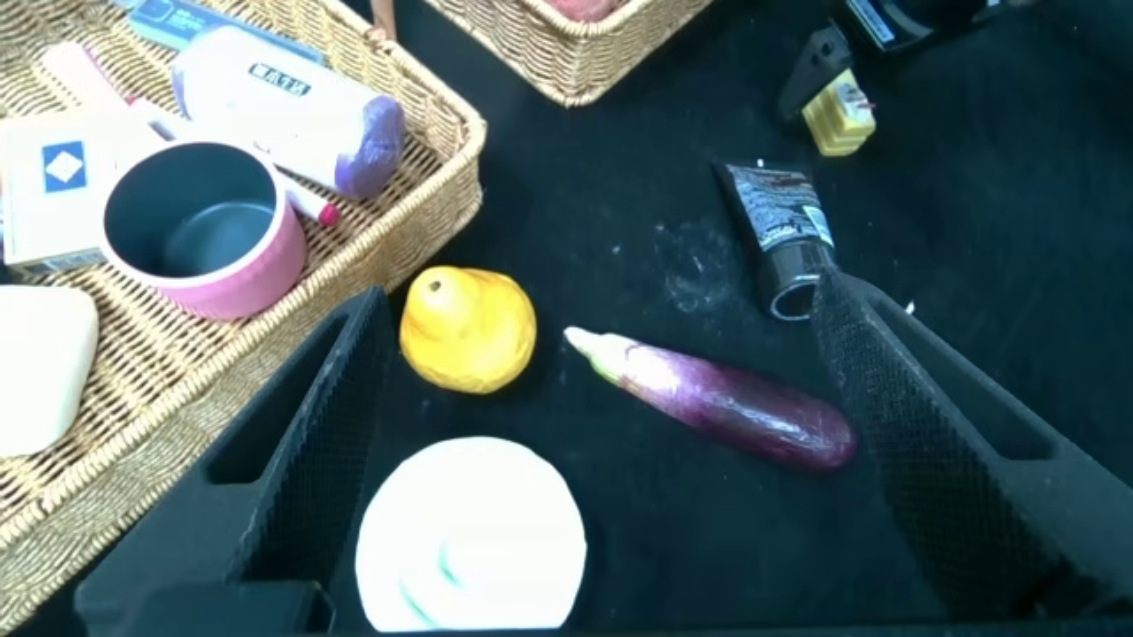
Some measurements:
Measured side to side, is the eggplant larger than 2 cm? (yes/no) Yes.
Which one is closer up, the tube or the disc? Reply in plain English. That's the disc.
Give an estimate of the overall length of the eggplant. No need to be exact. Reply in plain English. Probably 17 cm.
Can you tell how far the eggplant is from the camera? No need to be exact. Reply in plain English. Approximately 31 cm.
